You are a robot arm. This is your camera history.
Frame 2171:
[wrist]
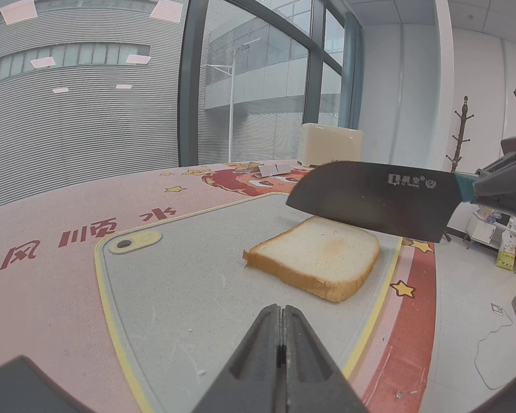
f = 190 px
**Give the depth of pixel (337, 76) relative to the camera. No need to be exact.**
It's roughly 220 centimetres from the lens.

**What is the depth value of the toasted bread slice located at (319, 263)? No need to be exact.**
That's 11 centimetres.

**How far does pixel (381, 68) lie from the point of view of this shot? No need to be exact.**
Roughly 202 centimetres from the viewpoint.

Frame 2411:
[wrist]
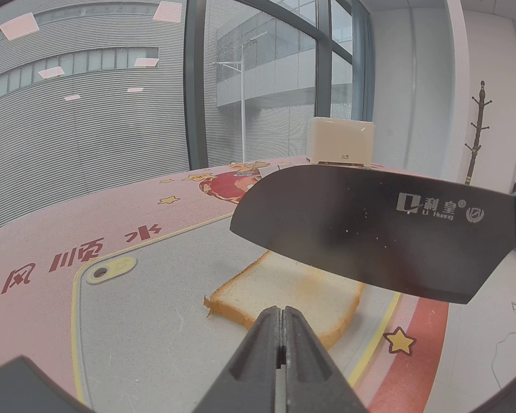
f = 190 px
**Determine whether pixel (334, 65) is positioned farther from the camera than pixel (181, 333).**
Yes

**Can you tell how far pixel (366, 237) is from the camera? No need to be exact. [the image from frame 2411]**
Somewhere near 8 centimetres.

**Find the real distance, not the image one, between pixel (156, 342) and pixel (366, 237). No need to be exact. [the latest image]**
Around 12 centimetres.

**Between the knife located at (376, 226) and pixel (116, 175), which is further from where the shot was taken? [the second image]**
That's pixel (116, 175).

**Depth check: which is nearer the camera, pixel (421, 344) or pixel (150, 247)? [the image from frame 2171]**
Pixel (421, 344) is nearer.

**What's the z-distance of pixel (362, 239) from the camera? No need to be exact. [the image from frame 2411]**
Roughly 8 centimetres from the viewpoint.

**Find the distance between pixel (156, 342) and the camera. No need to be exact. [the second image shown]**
That's 8 centimetres.

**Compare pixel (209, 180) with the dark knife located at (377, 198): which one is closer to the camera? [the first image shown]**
The dark knife located at (377, 198), I think.

